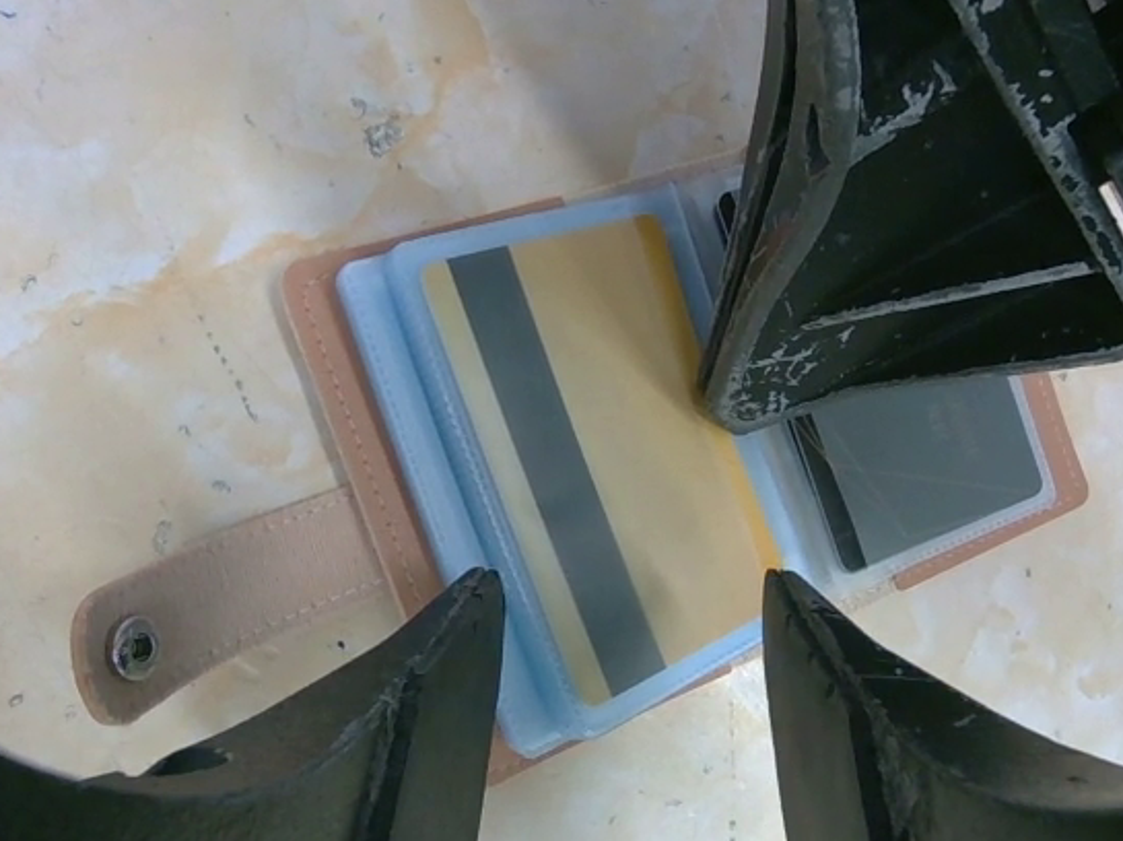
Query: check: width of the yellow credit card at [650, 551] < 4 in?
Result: Yes.
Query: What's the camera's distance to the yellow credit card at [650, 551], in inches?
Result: About 6.7 in.
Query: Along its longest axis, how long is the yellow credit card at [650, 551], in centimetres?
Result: About 8.4 cm.
